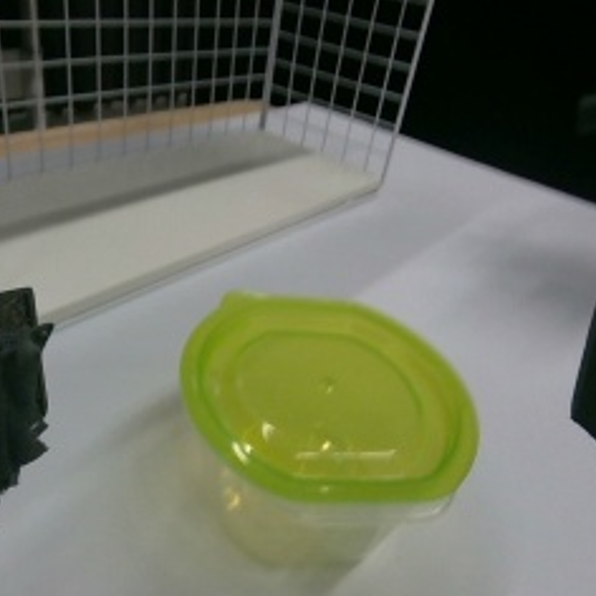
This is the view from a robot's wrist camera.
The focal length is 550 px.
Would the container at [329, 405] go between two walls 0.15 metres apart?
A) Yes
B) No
A)
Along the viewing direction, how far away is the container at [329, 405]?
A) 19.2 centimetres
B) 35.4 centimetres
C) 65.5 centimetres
A)
